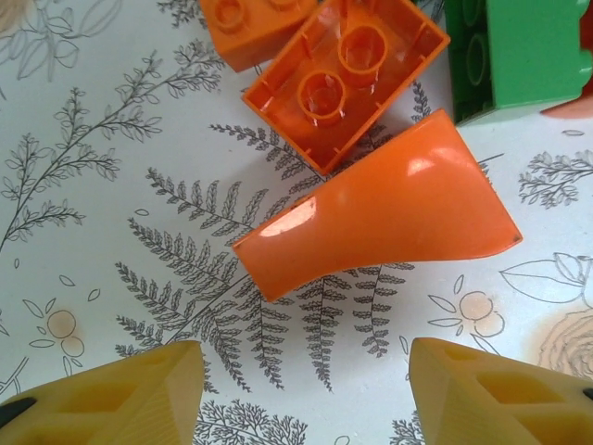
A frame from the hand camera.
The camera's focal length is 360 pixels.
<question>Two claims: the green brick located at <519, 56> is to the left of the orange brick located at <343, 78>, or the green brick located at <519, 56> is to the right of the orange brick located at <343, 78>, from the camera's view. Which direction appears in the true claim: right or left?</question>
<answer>right</answer>
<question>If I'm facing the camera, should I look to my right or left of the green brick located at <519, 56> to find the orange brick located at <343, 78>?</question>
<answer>right</answer>
